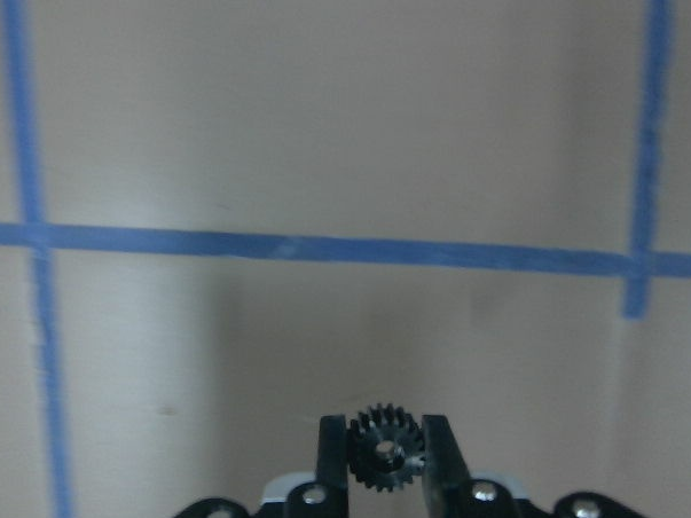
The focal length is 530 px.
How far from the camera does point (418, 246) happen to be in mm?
214

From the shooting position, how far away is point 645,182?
20.7 cm

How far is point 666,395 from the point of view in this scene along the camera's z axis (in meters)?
0.22

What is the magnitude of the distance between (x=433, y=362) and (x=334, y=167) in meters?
0.09

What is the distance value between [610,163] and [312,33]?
0.410 feet

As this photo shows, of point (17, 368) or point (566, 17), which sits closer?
point (566, 17)

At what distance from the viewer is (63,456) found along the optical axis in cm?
23.6

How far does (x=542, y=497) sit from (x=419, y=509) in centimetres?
15.0

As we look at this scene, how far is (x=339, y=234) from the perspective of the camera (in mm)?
214

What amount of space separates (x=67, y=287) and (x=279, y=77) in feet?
0.41

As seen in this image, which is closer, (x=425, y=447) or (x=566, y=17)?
(x=425, y=447)

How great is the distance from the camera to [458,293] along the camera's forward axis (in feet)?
0.71

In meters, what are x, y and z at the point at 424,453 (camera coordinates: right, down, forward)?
(0.020, 0.050, 0.136)

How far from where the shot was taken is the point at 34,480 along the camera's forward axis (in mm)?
238

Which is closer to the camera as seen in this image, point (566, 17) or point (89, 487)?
point (566, 17)

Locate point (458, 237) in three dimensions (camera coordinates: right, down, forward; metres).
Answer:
(0.045, -0.008, 0.213)

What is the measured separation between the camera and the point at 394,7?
20.0cm
